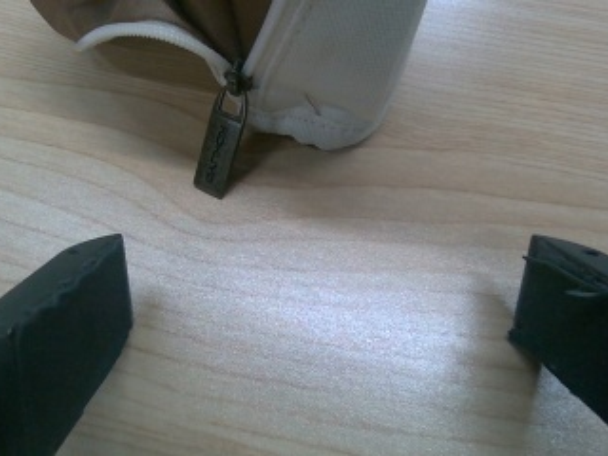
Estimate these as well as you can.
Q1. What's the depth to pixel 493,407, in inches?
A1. It's about 3.6 inches away.

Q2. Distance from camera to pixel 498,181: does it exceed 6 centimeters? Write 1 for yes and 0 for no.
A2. 1

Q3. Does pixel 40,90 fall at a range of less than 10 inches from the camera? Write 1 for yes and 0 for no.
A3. 1

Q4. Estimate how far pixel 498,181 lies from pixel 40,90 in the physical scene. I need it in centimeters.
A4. That's roughly 14.4 centimeters.

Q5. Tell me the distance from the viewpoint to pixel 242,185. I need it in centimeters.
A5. Somewhere near 11.5 centimeters.

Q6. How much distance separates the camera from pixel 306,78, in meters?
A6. I'd say 0.099 meters.

